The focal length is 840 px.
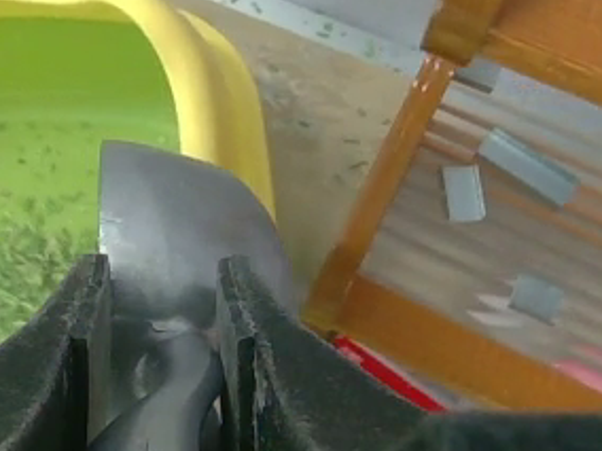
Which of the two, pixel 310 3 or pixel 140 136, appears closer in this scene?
pixel 140 136

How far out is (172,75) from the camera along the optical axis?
31.5cm

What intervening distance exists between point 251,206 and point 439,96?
136 millimetres

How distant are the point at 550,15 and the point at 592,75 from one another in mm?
14

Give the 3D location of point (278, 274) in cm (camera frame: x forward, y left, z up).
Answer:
(16.1, 0.5, -0.9)

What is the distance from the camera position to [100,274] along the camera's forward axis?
133 mm

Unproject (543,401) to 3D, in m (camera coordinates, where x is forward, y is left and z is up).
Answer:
(0.284, -0.076, -0.056)

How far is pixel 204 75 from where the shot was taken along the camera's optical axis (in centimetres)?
32.2

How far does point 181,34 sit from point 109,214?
176 millimetres

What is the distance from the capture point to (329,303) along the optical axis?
281 mm

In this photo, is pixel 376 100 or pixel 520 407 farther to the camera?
pixel 376 100

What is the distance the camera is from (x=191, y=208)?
0.161 metres

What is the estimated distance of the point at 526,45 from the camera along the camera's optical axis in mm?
165

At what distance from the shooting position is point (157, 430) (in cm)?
9.4

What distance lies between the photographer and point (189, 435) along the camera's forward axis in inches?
3.76

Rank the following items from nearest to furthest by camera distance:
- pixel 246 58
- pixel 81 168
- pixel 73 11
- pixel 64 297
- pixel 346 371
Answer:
pixel 346 371
pixel 64 297
pixel 73 11
pixel 81 168
pixel 246 58

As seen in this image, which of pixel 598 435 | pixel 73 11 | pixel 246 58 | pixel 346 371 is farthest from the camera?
pixel 246 58

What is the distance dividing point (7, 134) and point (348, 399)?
41.3cm

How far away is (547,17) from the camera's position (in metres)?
0.167

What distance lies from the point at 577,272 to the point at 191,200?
32.0 cm

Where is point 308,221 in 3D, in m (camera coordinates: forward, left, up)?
(0.459, -0.003, 0.003)

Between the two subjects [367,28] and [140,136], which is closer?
[140,136]

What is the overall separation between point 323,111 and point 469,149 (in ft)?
0.595
